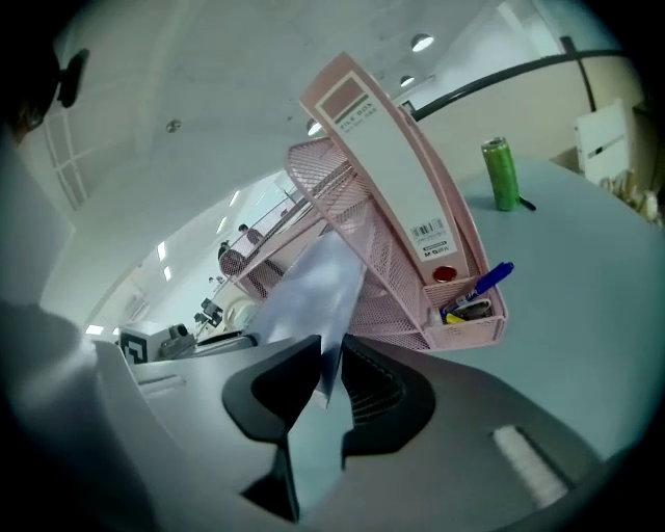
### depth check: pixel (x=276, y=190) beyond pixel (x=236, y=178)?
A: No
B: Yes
B: Yes

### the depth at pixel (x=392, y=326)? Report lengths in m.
0.2 metres

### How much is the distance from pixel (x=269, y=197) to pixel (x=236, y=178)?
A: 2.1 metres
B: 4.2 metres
A: 2.1 metres

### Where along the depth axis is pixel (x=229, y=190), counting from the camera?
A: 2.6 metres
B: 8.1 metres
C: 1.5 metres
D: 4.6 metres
A: 2.6 metres

